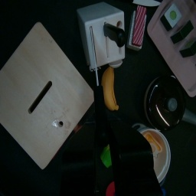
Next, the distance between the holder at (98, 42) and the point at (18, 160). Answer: 12.8 inches
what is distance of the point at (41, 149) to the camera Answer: 8.8 inches
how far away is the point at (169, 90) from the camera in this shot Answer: 12.6 inches
